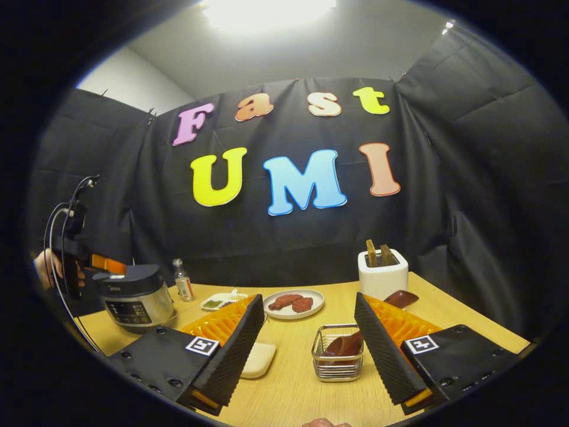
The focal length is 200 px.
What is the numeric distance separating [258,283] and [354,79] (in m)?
1.51

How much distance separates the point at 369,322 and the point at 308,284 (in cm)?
76.9

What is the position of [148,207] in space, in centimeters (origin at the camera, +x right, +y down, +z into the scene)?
(-79.9, -4.6, 90.0)

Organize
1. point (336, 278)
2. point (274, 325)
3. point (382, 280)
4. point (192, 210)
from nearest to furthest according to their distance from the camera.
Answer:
point (382, 280)
point (274, 325)
point (336, 278)
point (192, 210)

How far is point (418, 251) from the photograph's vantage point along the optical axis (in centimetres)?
74.0

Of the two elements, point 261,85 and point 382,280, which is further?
point 261,85

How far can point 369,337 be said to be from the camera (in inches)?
3.41

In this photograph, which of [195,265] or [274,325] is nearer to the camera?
[274,325]

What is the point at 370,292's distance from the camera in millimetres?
375

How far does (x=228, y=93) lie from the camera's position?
98.8 cm

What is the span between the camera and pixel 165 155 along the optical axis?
960 millimetres

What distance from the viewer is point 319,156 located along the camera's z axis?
86.3 cm

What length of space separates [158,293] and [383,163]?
3.509 feet

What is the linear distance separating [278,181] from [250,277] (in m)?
0.53

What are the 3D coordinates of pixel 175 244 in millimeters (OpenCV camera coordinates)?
(-592, 178, 895)

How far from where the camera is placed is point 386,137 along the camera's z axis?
0.83 meters

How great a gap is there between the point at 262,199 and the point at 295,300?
1.712 ft

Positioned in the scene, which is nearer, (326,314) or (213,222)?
(326,314)

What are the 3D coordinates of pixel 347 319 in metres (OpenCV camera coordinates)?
(0.154, 0.315, 0.406)

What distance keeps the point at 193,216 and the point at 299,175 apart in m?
0.58

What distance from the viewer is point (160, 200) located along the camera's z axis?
0.92m

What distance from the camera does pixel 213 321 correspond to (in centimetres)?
9.4

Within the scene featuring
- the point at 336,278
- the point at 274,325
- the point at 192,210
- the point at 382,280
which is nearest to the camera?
the point at 382,280
